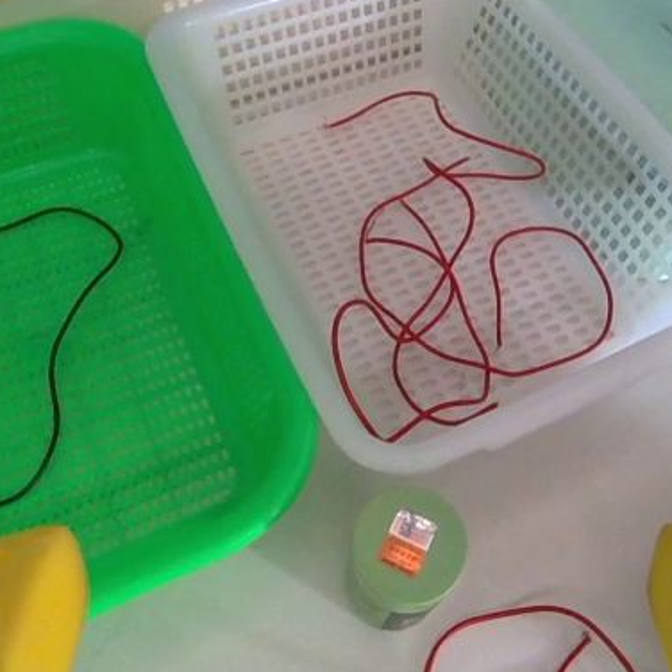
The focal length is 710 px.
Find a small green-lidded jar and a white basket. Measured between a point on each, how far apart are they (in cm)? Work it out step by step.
Small green-lidded jar: at (408, 562), depth ≈ 29.2 cm
White basket: at (265, 61), depth ≈ 51.5 cm
Gap across the image ≈ 29.8 cm
Depth gap = 51.5 - 29.2 = 22.3 cm
Total distance = √(gap across the image² + depth gap²) = √(29.8² + 22.3²) = 37.2 cm
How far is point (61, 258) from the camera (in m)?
0.48
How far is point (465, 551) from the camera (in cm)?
29.5
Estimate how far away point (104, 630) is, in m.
0.37
